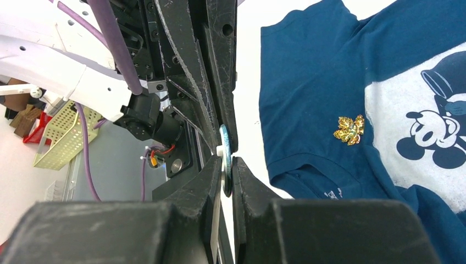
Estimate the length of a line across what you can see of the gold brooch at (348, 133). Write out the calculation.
Real size ~ 3.9 cm
Edge pixels: (348, 117), (348, 145)
Apparent size = 145 - 117 = 28 px
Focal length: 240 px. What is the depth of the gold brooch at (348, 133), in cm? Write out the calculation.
Depth = focal length * real size / apparent size = 240 * 3.9 / 28 = 33.4 cm
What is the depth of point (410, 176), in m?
0.261
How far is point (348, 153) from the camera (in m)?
0.309
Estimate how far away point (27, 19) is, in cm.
26.5
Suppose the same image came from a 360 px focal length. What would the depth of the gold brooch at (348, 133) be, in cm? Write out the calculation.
Depth = focal length * real size / apparent size = 360 * 3.9 / 28 = 50.1 cm
